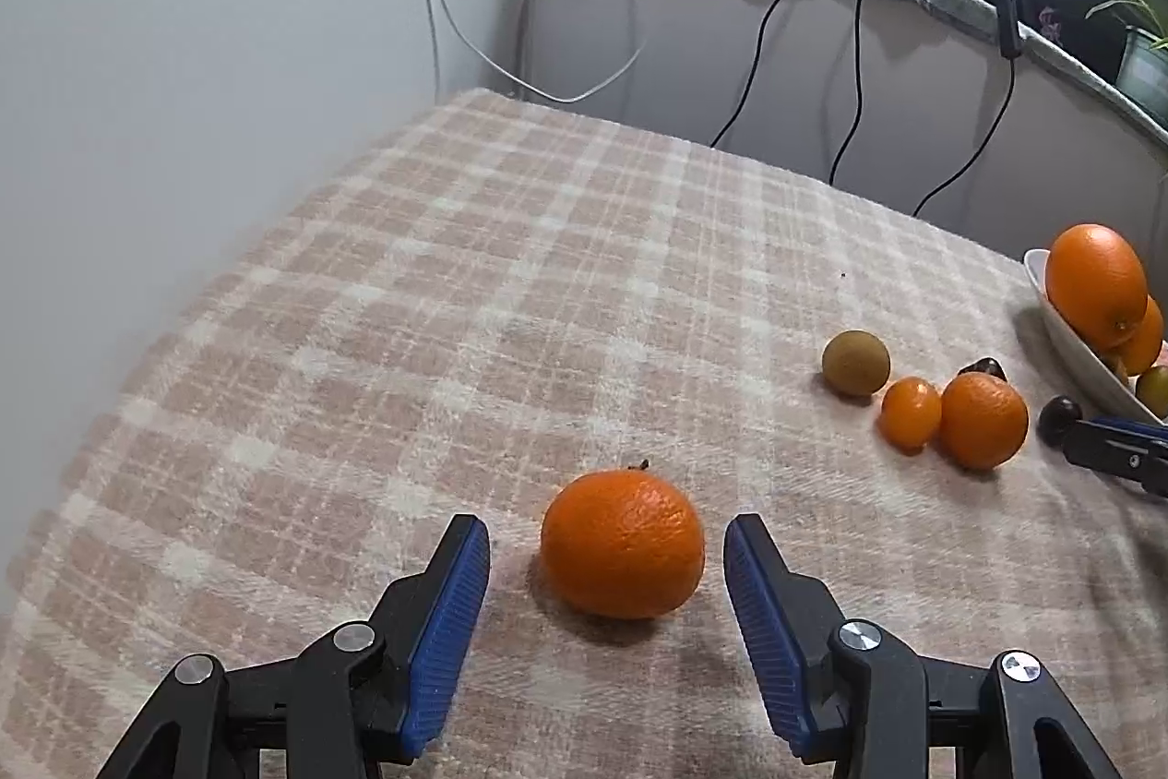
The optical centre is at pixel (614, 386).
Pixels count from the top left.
Input: Assuming the axes x forward, y right, z down, what is the location of the small tangerine in mm relative to the camera?
Output: 113, 3, 33
